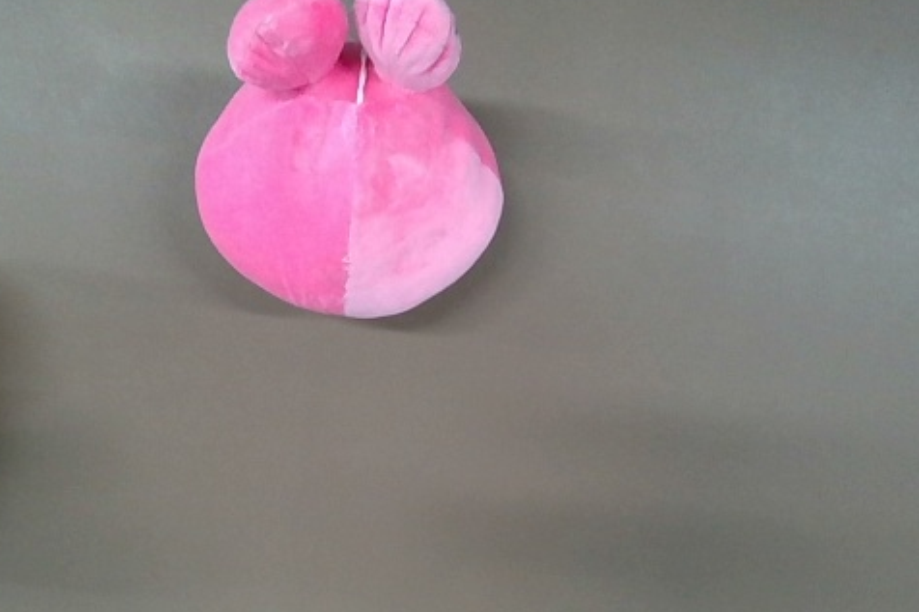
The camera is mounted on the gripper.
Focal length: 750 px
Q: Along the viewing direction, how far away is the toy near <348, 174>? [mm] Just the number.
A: 384
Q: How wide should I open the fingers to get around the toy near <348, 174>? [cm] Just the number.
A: 16.9
